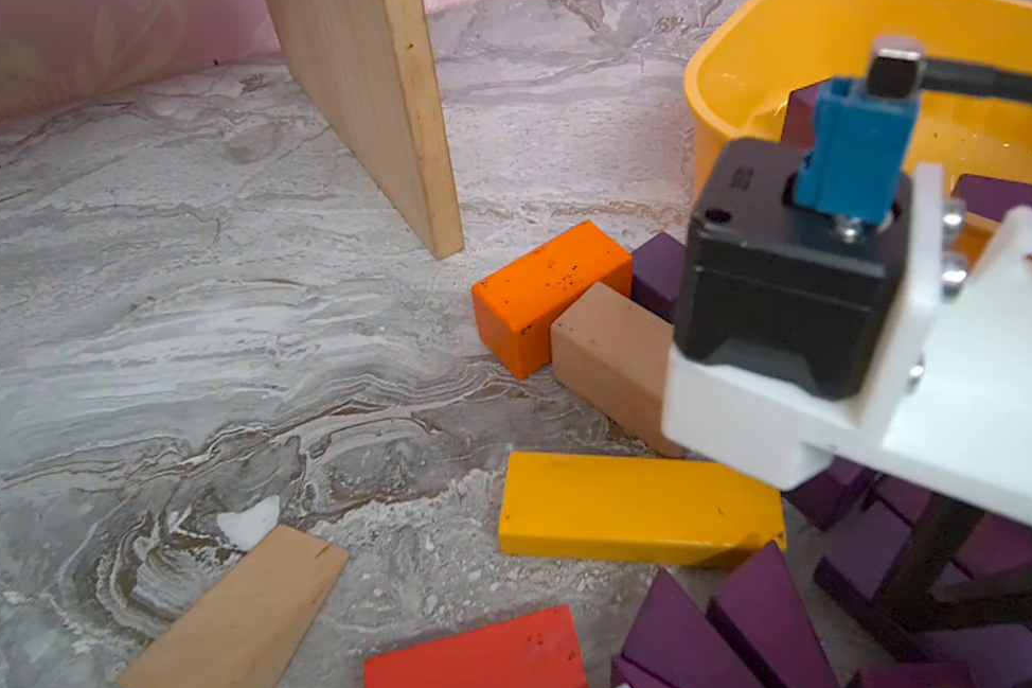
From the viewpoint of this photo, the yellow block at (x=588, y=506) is 230 millimeters away.
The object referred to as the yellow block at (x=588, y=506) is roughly 89 millimeters long.
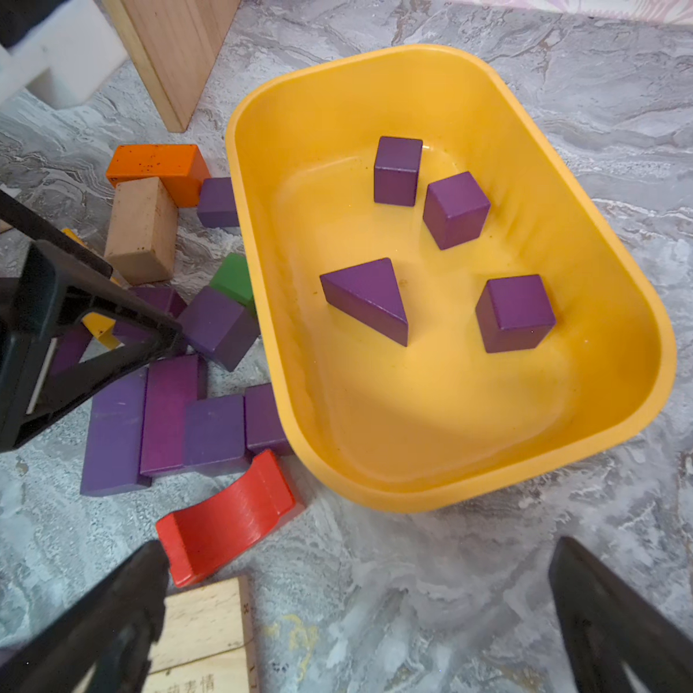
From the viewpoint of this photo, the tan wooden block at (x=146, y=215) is 249 millimeters away.
